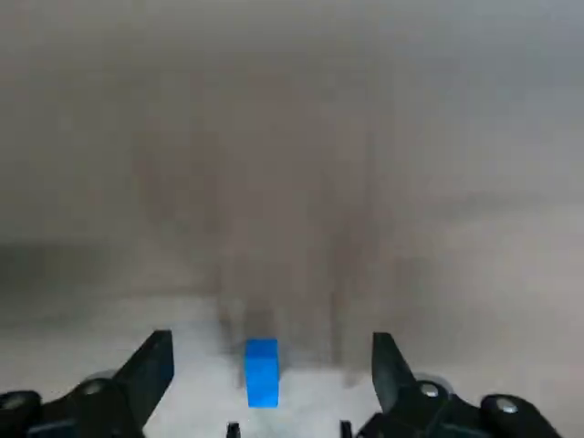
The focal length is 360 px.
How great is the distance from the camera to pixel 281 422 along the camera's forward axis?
10.29 inches

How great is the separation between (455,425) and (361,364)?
0.515 ft

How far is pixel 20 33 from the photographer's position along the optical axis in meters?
0.182

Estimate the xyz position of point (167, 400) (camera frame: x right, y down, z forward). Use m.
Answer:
(-0.091, 0.126, 0.252)

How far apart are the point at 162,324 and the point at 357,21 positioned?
0.210 metres

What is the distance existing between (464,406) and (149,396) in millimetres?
99

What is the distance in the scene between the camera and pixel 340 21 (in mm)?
181

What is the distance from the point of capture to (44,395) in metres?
0.245

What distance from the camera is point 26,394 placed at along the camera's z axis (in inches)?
3.77

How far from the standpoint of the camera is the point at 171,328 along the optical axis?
0.746ft

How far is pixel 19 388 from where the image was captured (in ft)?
0.796

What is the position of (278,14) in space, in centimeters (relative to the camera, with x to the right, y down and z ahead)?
(-0.8, -10.7, 18.0)

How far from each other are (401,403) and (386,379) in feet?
0.079

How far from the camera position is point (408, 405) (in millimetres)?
90

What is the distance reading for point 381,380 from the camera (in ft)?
0.396

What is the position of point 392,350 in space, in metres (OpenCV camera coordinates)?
(0.034, 0.043, 0.120)

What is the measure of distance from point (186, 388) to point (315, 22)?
0.246 metres
